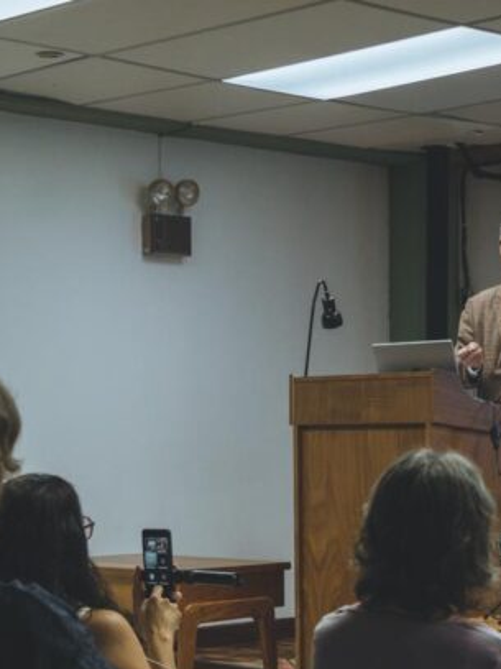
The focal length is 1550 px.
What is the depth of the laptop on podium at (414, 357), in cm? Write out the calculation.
Opposite edges: (373, 356), (455, 354)
Physical size ≈ 23.7 cm
Apparent size = √((455 − 373)² + (356 − 354)²) = 82 px
Distance from the camera = focal length × physical size ÷ apparent size = 1550 × 23.7 ÷ 82 = 448.0 cm
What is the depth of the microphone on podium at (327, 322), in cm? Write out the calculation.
Opposite edges: (319, 280), (307, 376)
Physical size ≈ 37.3 cm
Apparent size = √((319 − 307)² + (376 − 280)²) = 97 px
Distance from the camera = focal length × physical size ÷ apparent size = 1550 × 37.3 ÷ 97 = 596.0 cm
